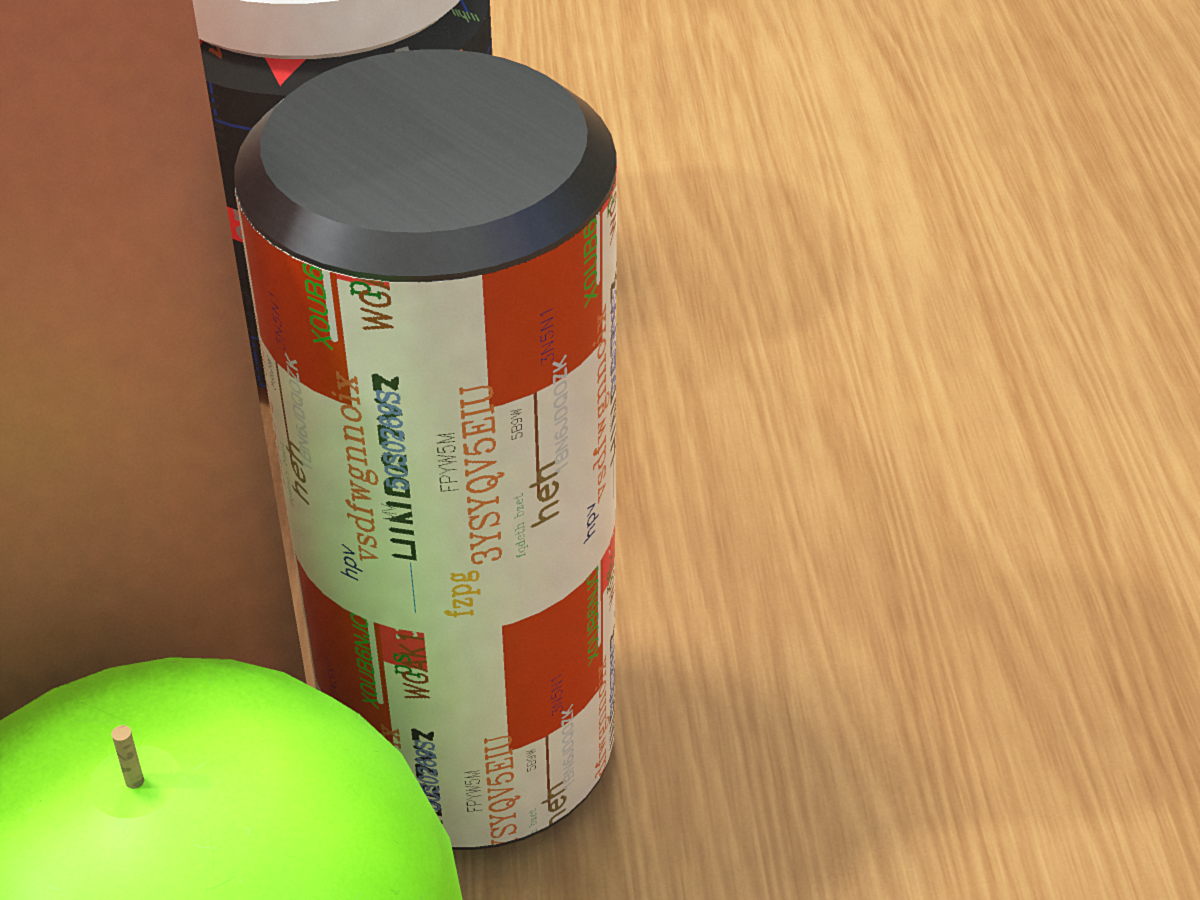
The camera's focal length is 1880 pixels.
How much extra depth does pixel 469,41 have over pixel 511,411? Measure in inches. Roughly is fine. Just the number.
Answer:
4
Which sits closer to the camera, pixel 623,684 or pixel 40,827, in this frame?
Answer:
pixel 40,827
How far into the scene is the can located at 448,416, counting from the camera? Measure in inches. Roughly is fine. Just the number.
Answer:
10
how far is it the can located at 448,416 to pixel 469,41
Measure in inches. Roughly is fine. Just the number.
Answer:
5
